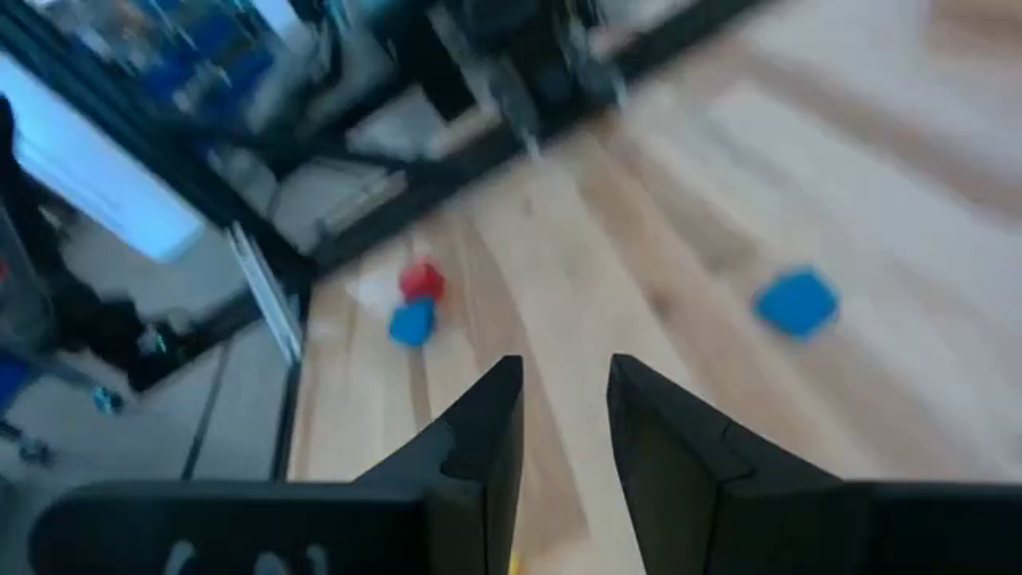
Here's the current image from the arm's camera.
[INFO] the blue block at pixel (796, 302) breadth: 3.5 centimeters
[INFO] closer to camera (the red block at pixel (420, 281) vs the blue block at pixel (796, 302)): the blue block
